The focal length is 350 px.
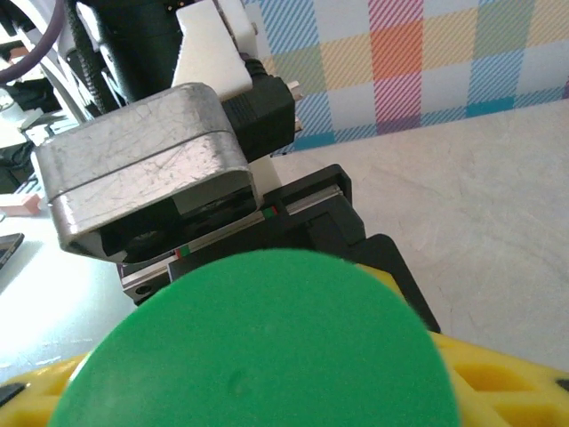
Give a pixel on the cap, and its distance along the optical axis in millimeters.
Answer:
(258, 347), 48 millimeters

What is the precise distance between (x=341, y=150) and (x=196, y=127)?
58.9 centimetres

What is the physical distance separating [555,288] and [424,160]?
0.27 m

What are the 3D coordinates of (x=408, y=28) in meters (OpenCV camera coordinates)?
(0.219, -0.318, 0.591)

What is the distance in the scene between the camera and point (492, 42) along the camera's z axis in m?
0.60

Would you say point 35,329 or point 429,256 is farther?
point 35,329

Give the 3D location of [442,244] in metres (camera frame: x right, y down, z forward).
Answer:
(0.200, 0.036, 0.430)

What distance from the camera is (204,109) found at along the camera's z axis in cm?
7.3

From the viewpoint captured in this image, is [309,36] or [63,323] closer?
[63,323]

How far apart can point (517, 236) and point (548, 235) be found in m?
0.03

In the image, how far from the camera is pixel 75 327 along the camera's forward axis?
46.9 cm

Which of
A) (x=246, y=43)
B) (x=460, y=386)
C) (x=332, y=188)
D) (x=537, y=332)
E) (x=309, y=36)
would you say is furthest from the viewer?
(x=309, y=36)

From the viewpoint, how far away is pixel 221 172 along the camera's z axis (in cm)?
7.1

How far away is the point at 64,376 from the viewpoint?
0.217 ft

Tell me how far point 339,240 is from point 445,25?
0.61 meters

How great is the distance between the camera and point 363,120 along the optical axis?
0.71 meters

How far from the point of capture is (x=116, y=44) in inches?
5.18

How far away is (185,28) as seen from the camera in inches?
3.56
